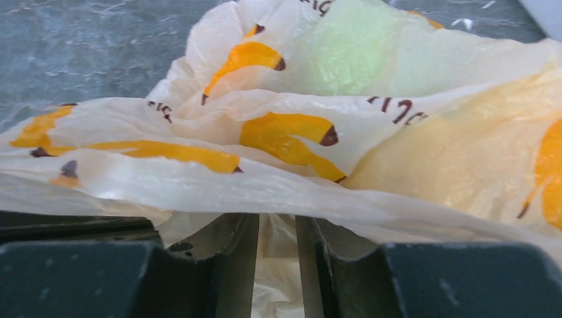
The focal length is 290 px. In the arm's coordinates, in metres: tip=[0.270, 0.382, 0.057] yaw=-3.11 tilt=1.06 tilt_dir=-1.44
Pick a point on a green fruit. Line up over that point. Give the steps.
Green fruit: pixel (351, 53)
Going straight down, the gripper lands at: (277, 192)
Error right in the image ≈ 0.039 m
Error up in the image ≈ 0.059 m
Image right, in the arm's axes = (cos(yaw), sin(yaw)) = (cos(-3.11), sin(-3.11)) = (-1.000, -0.032)
Image up, in the arm's axes = (-sin(yaw), cos(yaw)) = (0.032, -1.000)
Move = error right · image right + error up · image up = 0.039 · (-1.000, -0.032) + 0.059 · (0.032, -1.000) = (-0.037, -0.060) m
Target = tip + move = (0.270, 0.382) + (-0.037, -0.060) = (0.233, 0.322) m
Distance to move = √((-0.037)² + (-0.060)²) = 0.070 m
Lined up to begin with (within 0.02 m)? 0.070 ≥ 0.02, so no
